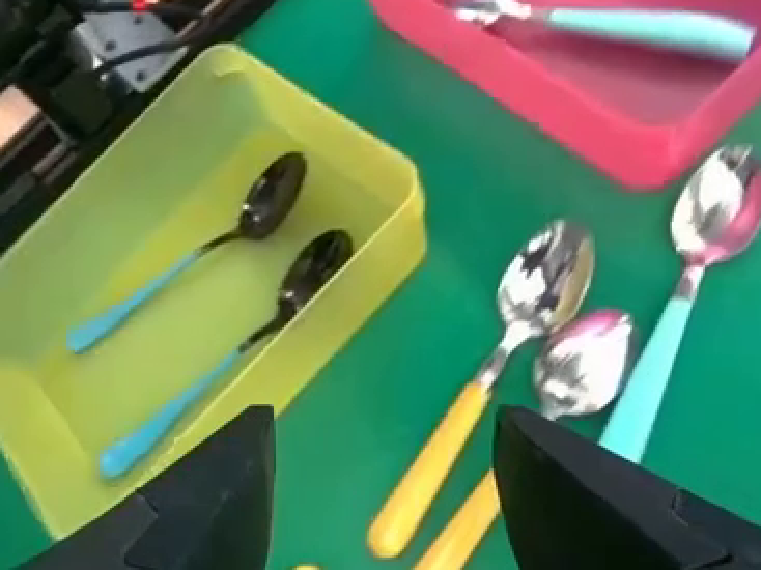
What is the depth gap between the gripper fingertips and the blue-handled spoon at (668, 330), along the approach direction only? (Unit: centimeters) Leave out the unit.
20.0
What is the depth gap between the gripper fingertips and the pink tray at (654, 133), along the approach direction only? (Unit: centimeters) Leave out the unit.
21.1
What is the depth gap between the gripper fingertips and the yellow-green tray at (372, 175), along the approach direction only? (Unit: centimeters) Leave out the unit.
29.1
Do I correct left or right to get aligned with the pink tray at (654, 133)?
right
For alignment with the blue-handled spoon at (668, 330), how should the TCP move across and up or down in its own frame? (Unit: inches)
right 5.7 and down 2.3
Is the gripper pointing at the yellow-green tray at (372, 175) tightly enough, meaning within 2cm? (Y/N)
Y
